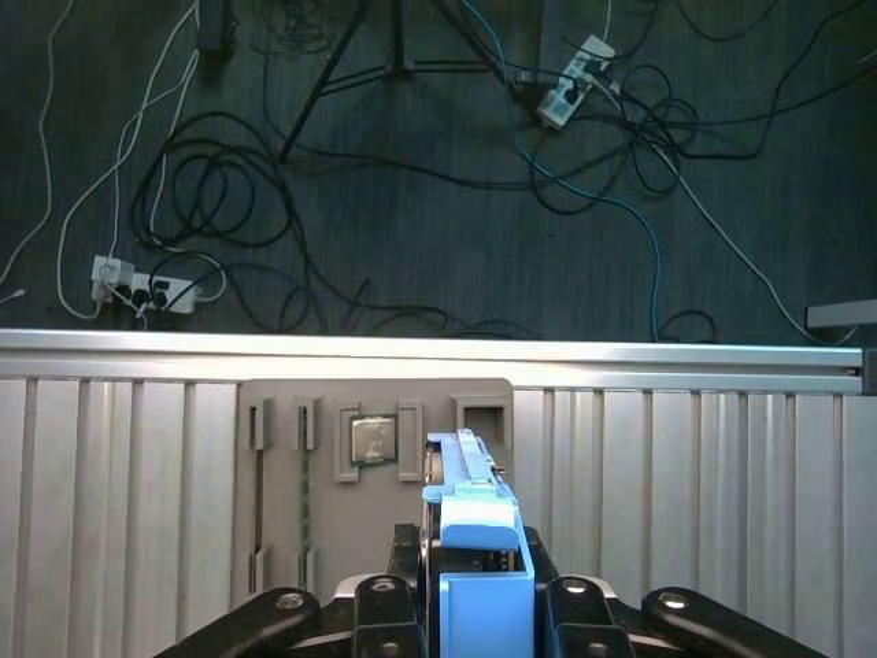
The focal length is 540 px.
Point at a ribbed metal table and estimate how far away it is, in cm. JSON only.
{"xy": [685, 521], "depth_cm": 42.7}
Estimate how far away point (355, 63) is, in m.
1.26
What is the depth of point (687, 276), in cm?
128.6
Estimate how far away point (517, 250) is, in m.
1.27
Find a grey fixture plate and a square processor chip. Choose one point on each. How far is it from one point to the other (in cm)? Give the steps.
Grey fixture plate: at (276, 521), depth ≈ 40.5 cm
Square processor chip: at (373, 442), depth ≈ 40.3 cm
Gap across the image ≈ 9.5 cm
Depth gap = 40.5 - 40.3 = 0.2 cm
Straight-line distance = √(gap across the image² + depth gap²) = √(9.5² + 0.2²) = 9.5 cm
